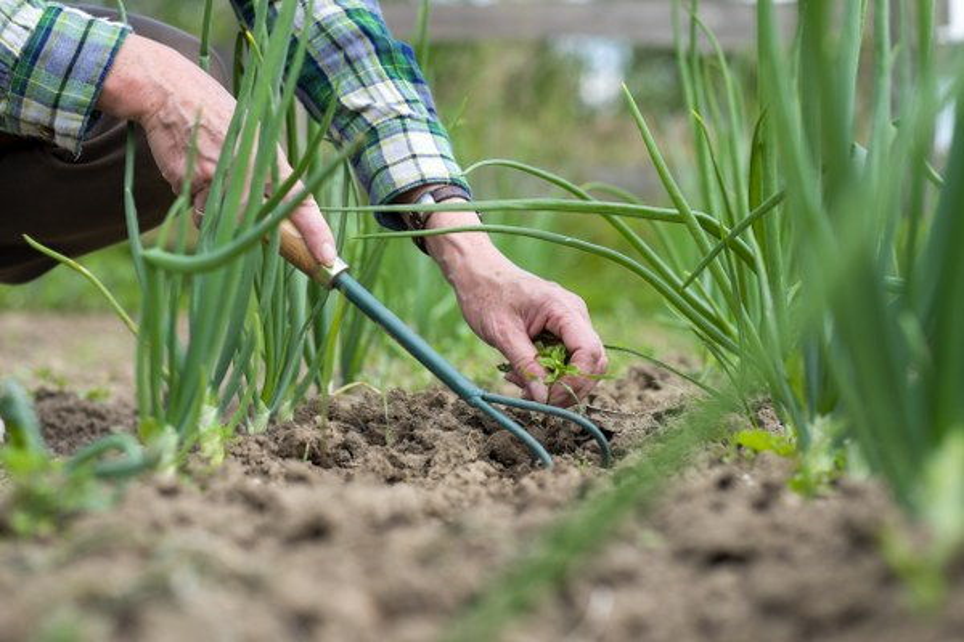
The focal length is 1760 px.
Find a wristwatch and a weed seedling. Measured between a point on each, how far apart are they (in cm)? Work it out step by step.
Wristwatch: at (429, 201), depth ≈ 175.2 cm
Weed seedling: at (555, 363), depth ≈ 160.8 cm
Difference in the image plane ≈ 19.8 cm
Depth difference = 175.2 - 160.8 = 14.4 cm
Total distance = sqrt(difference in the image plane^2 + depth difference^2) = sqrt(19.8^2 + 14.4^2) = 24.5 cm
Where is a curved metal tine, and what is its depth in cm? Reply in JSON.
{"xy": [558, 414], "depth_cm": 157.5}
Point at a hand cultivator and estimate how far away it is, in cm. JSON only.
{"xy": [428, 353], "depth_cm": 156.0}
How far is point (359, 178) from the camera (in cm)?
183.4
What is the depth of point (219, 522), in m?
1.164
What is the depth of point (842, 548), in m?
1.082
